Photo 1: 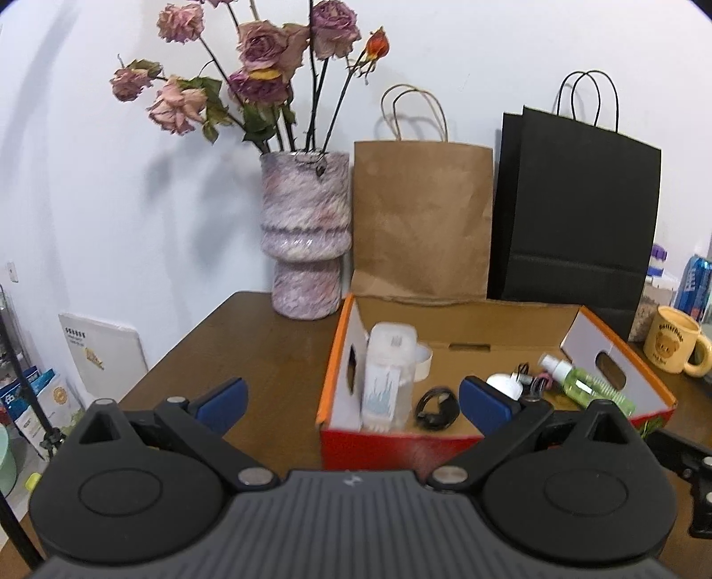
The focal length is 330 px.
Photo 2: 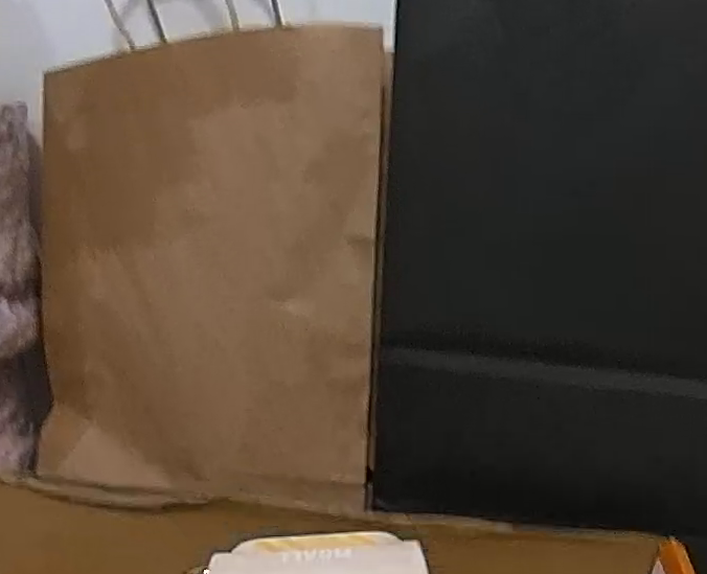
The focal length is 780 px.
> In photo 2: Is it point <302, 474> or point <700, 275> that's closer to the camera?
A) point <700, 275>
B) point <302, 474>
A
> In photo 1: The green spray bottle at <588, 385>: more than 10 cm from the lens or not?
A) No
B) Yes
B
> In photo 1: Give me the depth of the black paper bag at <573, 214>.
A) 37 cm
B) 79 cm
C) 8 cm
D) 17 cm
A
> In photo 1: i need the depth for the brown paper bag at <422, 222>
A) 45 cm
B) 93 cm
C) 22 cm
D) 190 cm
A
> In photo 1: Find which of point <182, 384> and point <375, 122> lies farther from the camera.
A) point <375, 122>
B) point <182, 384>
A
